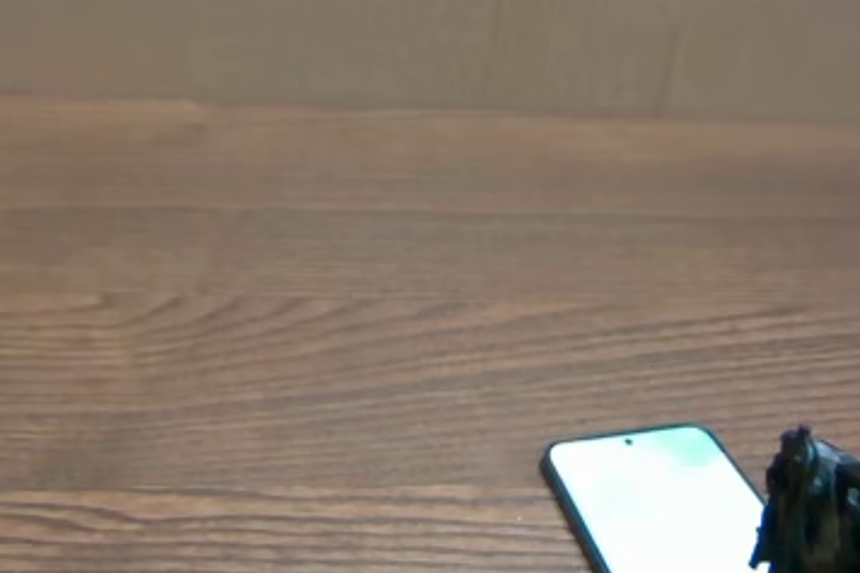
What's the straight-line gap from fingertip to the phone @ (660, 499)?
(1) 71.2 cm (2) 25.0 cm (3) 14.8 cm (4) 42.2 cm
(2) 25.0 cm

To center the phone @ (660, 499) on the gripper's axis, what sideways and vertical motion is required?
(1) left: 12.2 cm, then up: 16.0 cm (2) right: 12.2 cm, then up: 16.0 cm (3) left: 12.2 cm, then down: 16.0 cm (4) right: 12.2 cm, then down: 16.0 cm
(4) right: 12.2 cm, then down: 16.0 cm

